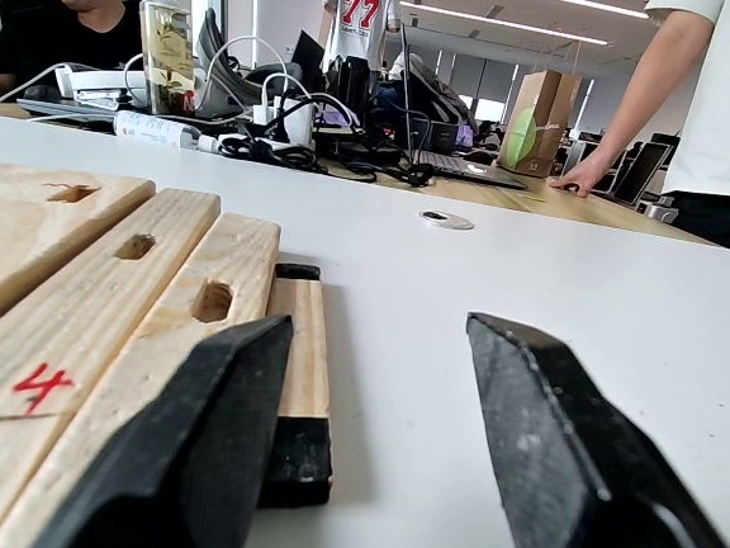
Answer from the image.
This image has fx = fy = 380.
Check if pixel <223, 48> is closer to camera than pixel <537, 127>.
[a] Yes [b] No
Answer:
a
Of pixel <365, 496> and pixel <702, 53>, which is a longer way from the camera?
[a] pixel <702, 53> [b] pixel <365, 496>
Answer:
a
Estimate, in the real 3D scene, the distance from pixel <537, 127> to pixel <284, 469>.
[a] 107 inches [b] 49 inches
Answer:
b
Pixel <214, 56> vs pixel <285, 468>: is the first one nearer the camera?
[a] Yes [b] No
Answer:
b
